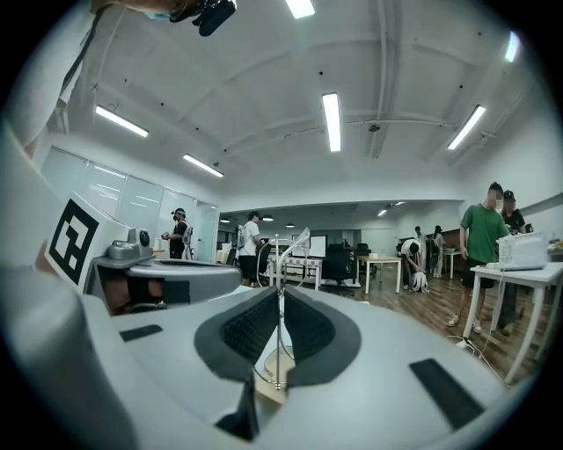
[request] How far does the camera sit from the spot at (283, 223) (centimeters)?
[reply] Roughly 516.6 cm.
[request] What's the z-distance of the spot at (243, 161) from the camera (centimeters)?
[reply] It's 405.0 cm away.
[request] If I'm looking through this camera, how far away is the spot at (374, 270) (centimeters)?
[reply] That's 396.2 cm.
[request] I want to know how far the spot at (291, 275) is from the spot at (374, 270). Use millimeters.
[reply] That's roughly 3008 mm.
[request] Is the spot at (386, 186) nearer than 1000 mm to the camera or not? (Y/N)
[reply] N
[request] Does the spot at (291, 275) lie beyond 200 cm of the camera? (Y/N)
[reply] Y
